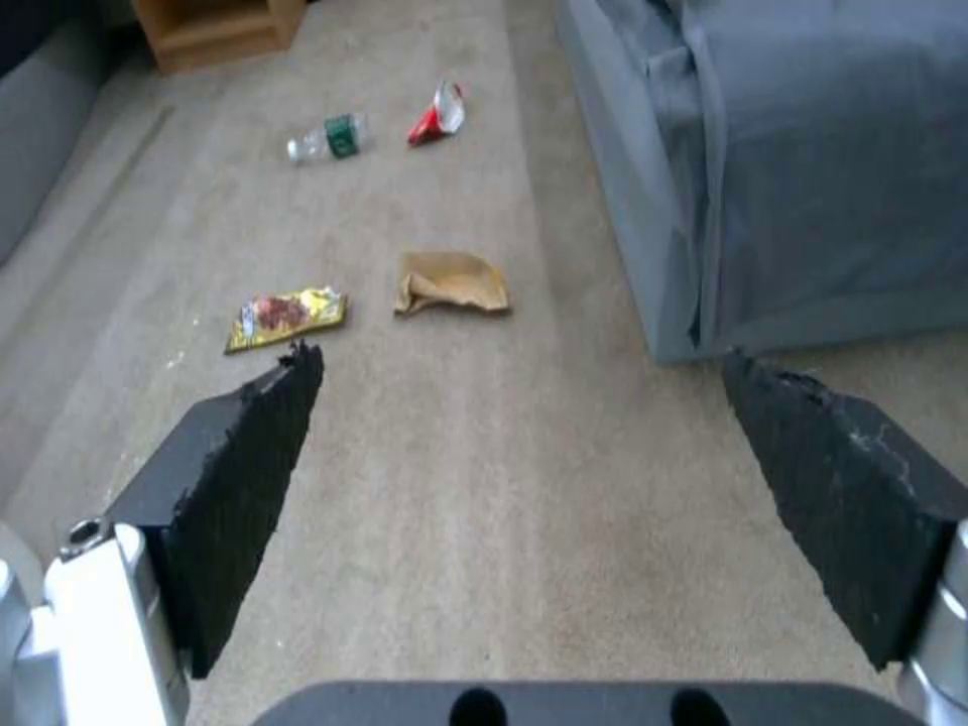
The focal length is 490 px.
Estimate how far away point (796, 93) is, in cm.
39.7
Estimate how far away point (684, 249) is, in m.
0.514
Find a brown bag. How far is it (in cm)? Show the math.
Location: (451, 283)
Edge pixels: (400, 283), (505, 280)
Apparent span = sqrt((505 - 400)^2 + (283 - 280)^2) = 105 px
Actual span ≈ 15.9 cm
Distance = focal length * actual span / apparent span = 490 * 15.9 / 105 = 74.2 cm
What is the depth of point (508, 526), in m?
0.558
